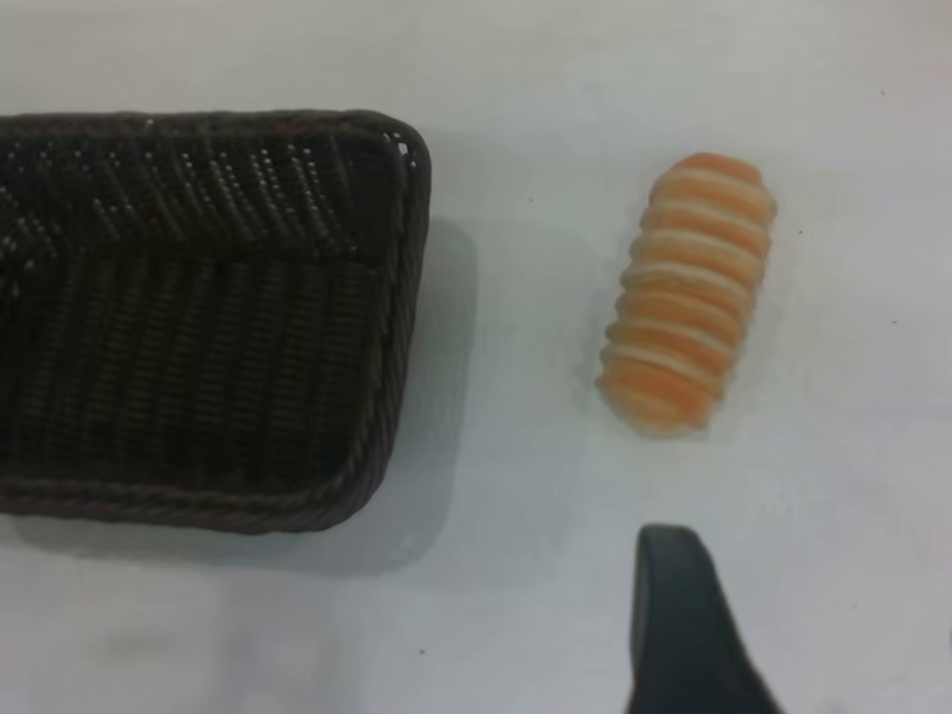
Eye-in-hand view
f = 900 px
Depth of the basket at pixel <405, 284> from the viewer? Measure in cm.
About 38.1 centimetres
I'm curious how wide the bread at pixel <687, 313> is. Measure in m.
About 0.062 metres
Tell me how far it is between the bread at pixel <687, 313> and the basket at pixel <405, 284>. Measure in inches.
About 5.1 inches
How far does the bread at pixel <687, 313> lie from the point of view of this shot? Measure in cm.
About 40.9 centimetres
